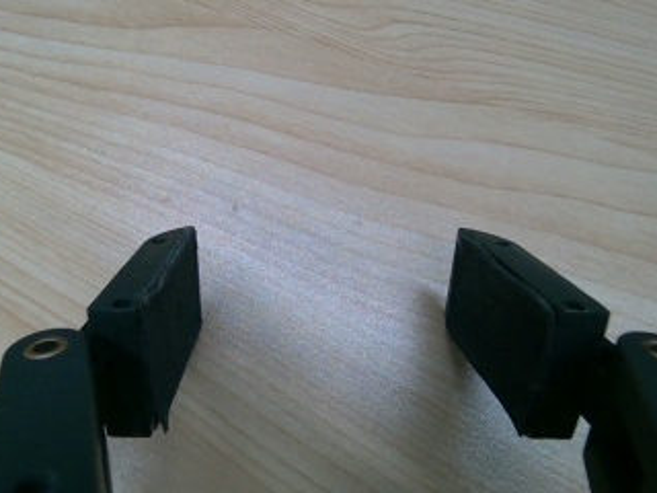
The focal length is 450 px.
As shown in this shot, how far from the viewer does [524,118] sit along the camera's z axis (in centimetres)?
14.4

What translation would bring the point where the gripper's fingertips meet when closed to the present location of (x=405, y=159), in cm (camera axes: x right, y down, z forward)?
(2.3, -3.2, 2.0)

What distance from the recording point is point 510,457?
0.095 meters

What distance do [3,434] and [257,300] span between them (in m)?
0.064

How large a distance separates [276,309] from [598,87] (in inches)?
5.11

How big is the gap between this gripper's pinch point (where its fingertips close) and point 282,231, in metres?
0.016

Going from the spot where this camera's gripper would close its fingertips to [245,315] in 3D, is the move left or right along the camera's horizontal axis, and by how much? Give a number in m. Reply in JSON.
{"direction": "left", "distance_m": 0.019}

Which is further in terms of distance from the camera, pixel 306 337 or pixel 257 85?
pixel 257 85

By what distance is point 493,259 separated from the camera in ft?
0.265

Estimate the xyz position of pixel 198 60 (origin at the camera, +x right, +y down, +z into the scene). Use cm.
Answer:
(-4.4, -6.3, 14.7)

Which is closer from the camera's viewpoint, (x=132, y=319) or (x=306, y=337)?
(x=132, y=319)

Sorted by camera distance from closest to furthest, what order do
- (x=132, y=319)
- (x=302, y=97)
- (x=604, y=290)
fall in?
(x=132, y=319) → (x=604, y=290) → (x=302, y=97)

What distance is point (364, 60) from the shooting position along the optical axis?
6.01 inches

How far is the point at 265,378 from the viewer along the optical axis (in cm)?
9.8

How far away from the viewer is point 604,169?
13.6cm

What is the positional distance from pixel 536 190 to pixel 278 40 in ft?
0.321

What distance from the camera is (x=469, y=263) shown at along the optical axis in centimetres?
8.7

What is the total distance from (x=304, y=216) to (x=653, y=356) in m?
0.078

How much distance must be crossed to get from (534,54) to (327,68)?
2.85 inches

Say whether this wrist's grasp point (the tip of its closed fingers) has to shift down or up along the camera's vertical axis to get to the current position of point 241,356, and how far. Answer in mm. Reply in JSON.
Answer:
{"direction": "down", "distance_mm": 19}

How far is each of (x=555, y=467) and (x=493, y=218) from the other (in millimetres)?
60

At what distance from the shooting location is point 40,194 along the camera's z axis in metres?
0.117

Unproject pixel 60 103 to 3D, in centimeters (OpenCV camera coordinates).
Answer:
(-8.5, -4.5, 13.4)

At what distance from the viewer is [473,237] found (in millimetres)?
88

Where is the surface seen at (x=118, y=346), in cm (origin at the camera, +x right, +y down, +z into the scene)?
(-3.0, 1.4, 6.2)

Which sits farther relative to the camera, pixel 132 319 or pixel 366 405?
pixel 366 405

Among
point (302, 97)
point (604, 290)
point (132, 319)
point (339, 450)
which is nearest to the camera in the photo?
point (132, 319)
